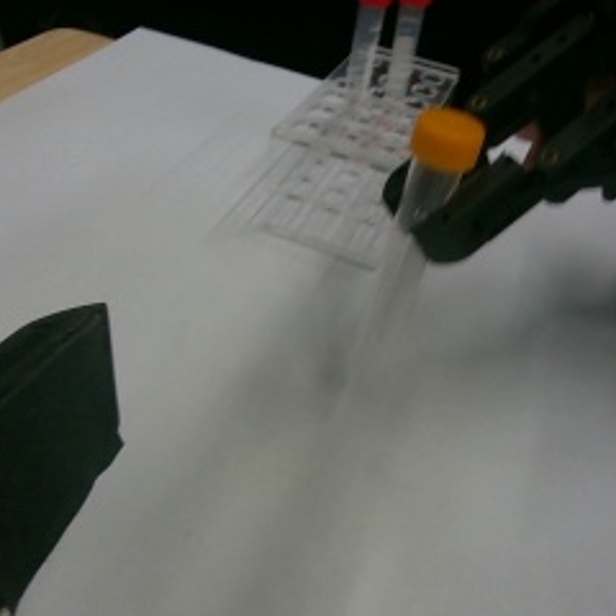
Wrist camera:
Operator: How far does the orange cap at pixel [450, 134] lie from the point of view of this shot?
Robot: The distance from the camera to the orange cap at pixel [450, 134] comes out to 161mm.
Operator: How wide is the orange cap at pixel [450, 134] from the gripper's point of view?
Robot: A gripper closing on the orange cap at pixel [450, 134] needs an opening of about 21mm.
